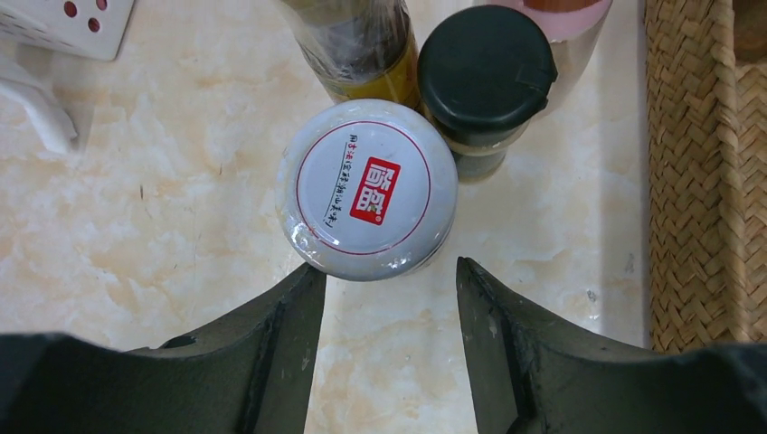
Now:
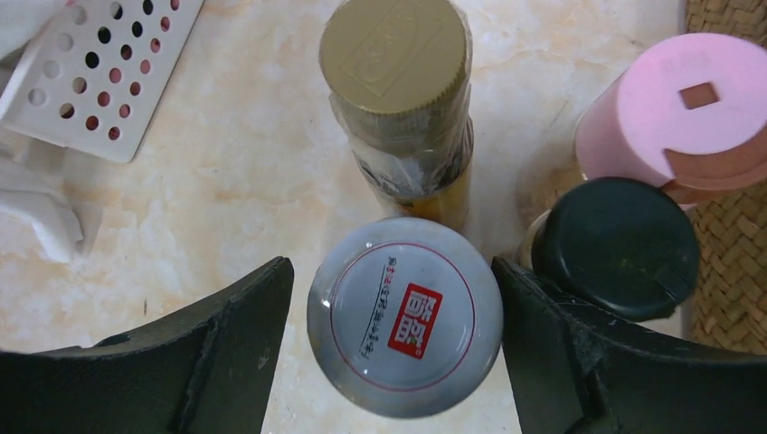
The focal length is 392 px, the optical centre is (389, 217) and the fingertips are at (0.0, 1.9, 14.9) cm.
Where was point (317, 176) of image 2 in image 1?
[292, 54]
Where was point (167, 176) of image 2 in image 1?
[151, 70]
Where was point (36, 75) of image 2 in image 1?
out of view
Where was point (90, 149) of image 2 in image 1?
[72, 38]
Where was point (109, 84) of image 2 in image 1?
out of view
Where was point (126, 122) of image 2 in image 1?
[104, 15]
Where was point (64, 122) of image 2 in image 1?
[42, 3]
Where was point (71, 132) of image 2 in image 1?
[50, 15]
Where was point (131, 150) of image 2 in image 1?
[113, 48]
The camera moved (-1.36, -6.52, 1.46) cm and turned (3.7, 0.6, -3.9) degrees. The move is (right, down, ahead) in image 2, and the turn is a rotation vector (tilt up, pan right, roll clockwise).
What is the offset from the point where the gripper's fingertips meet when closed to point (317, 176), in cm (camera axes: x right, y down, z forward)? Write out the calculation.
Match in image 1: (292, 54)
Lens distortion: small
Without the rotation = (292, 54) rotated by (-3.7, -0.6, 3.9) degrees = (300, 76)
Disparity in y = 76 - 176 = -100 px
Pixels from centre = 76 - 217 = -141 px
Depth = (focal length · move down - pixels from centre · move ahead) / disparity = (392 · (-6.52) - (-141) · 1.46) / (-100) = (-2555.84 - (-205.86)) / (-100) = -2349.98 / (-100) = 23.5 cm
Right of the camera = (x - centre x) · depth / focal length = (317 - 389) · 23.5 / 392 = -4.3 cm
Down from the camera = (y - centre y) · depth / focal length = (176 - 217) · 23.5 / 392 = -2.5 cm
From the fingertips = (right, down, depth) - fingertips = (-4.3, -2.5, 23.5) - (0.0, 1.9, 14.9) = (-4.3, -4.4, 8.6) cm
Between the fingers? no
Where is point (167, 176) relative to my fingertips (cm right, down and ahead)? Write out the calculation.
Match in image 1: (151, 70)
Lens distortion: small
Without the rotation = (151, 70) rotated by (-3.7, -0.6, 3.9) degrees = (160, 82)
Disparity in y = 82 - 176 = -94 px
Pixels from centre = 82 - 217 = -135 px
Depth = (focal length · move down - pixels from centre · move ahead) / disparity = (392 · (-6.52) - (-135) · 1.46) / (-94) = (-2555.84 - (-197.1)) / (-94) = -2358.74 / (-94) = 25.1 cm
Right of the camera ≈ -14.4 cm
Down from the camera ≈ -2.6 cm
From the fingertips = (right, down, depth) - fingertips = (-14.4, -2.6, 25.1) - (0.0, 1.9, 14.9) = (-14.4, -4.5, 10.2) cm
Between the fingers? no
